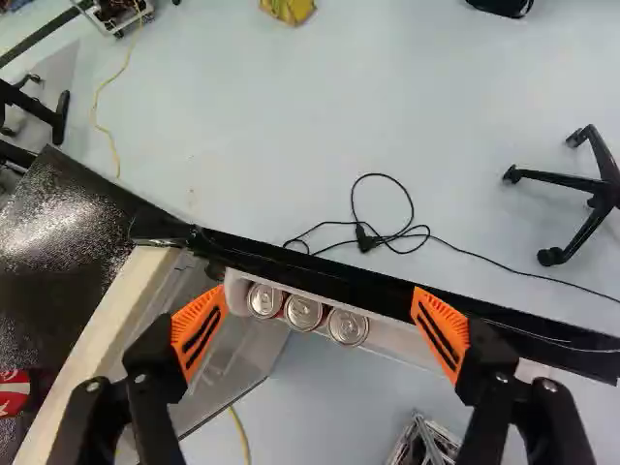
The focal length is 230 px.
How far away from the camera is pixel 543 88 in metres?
1.10

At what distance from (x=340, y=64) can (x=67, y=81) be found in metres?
2.56

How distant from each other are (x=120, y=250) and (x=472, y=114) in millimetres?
1469

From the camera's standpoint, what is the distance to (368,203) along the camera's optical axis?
3.672ft

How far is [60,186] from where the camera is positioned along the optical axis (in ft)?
1.24

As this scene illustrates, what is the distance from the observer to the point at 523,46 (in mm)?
1188

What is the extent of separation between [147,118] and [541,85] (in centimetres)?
237.6

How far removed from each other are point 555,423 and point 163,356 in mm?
168

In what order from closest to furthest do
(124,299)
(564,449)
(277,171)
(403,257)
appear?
(564,449)
(124,299)
(403,257)
(277,171)

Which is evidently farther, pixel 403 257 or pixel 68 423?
pixel 403 257

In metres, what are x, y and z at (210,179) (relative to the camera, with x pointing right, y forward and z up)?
(-0.640, 1.361, 0.367)

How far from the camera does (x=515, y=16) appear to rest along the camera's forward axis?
4.055ft

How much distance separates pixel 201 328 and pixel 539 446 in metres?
0.17

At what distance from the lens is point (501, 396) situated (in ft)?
0.31

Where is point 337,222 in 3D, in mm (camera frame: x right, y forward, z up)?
(88, 1126, 95)

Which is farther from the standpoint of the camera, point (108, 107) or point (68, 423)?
point (108, 107)

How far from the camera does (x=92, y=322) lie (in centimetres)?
28.9

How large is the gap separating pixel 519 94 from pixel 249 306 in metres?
1.58

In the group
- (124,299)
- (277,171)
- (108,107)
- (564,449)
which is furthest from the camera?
(108,107)

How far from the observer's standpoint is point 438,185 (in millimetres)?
1077

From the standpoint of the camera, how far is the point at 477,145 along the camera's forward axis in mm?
1091

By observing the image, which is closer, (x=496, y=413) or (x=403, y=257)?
(x=496, y=413)

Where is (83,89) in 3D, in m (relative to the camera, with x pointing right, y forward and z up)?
(-2.029, 1.911, 1.313)
